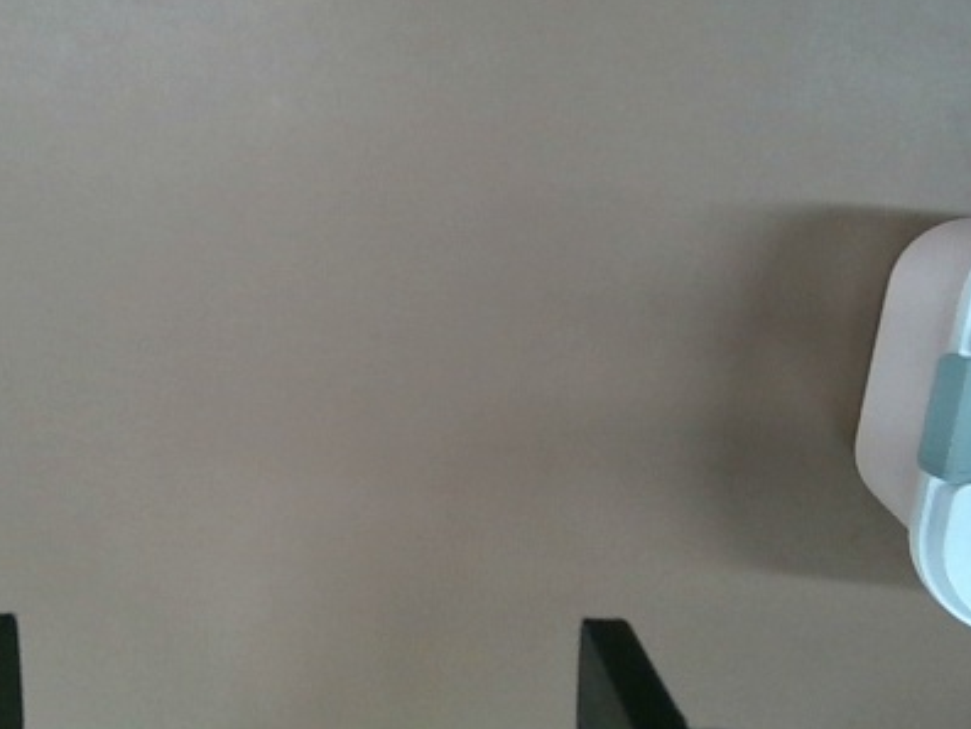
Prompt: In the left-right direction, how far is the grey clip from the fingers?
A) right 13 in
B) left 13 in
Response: A

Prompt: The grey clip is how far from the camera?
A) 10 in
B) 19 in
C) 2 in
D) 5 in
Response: B

